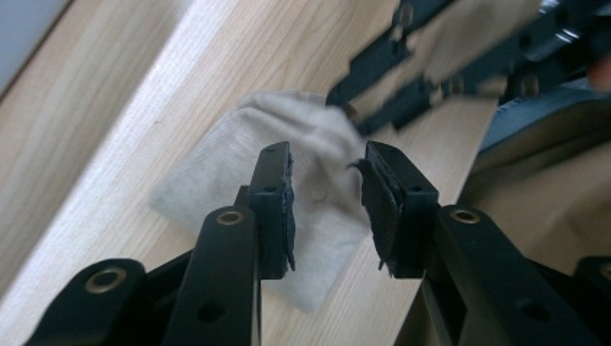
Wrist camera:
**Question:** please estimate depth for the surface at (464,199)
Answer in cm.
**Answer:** 21.5

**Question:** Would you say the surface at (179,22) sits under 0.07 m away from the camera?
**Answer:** Nope.

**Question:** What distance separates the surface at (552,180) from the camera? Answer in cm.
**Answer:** 19.6

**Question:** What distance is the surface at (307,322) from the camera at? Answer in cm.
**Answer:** 15.7

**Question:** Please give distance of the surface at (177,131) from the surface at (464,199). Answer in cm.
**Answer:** 18.7

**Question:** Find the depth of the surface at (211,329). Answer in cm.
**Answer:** 4.7

